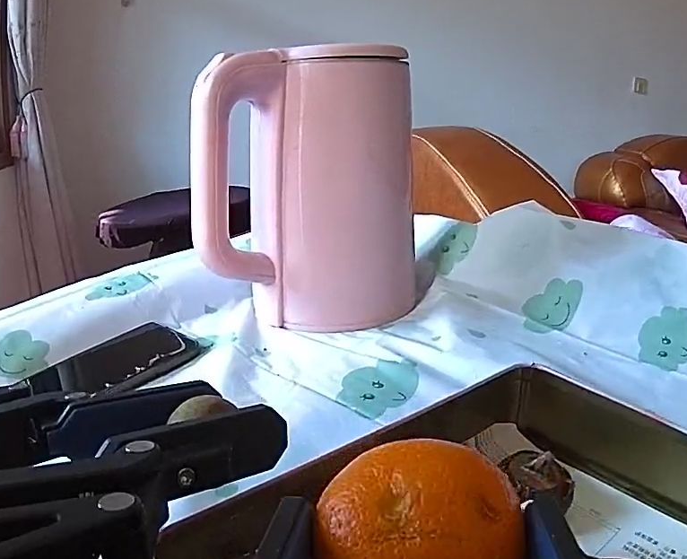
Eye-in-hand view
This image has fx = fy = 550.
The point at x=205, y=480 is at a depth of 12.6 centimetres.
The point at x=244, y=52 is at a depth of 35.4 centimetres.
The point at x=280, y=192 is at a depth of 40.0 centimetres.
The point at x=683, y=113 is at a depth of 263.2 centimetres.
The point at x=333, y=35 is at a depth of 225.2 centimetres.
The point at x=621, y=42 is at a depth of 246.4 centimetres.
